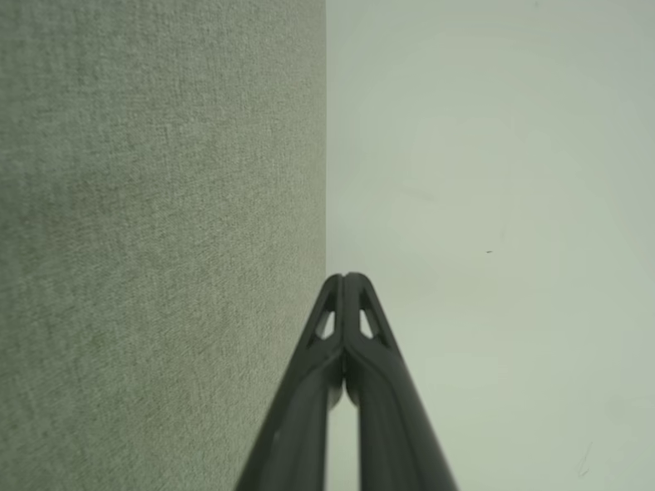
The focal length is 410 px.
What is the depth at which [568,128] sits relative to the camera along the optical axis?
1.262ft

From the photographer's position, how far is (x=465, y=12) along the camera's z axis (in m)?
0.37

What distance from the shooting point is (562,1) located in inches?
14.04

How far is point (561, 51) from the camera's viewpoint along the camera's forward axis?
1.202 feet
